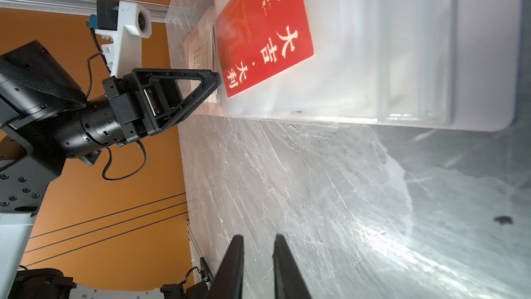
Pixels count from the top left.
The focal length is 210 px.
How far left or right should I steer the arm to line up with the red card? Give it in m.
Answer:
0.003 m to the right
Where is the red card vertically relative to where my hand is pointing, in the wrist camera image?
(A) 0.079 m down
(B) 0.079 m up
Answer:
B
